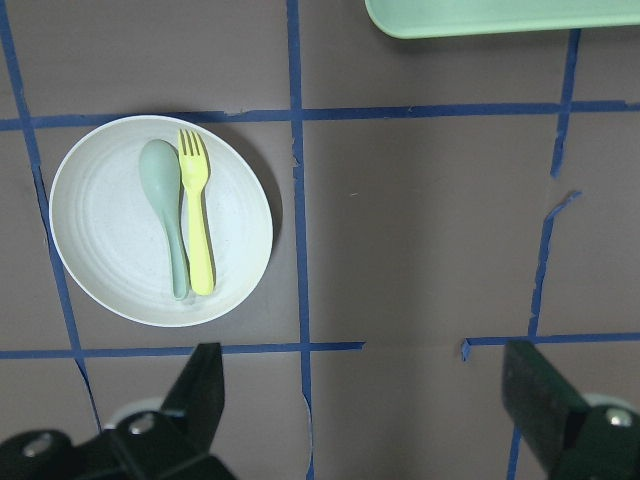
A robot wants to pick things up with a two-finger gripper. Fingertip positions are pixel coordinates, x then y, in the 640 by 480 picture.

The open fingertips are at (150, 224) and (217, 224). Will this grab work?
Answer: Yes

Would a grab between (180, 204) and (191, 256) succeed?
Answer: No

